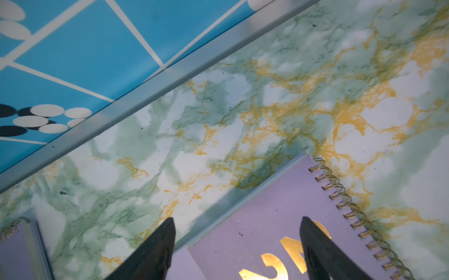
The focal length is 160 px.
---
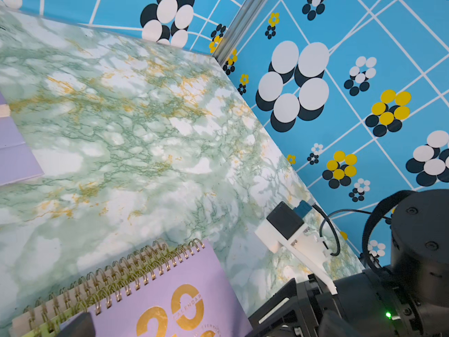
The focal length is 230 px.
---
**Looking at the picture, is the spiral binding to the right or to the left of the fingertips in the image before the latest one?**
right

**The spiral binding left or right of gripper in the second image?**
left

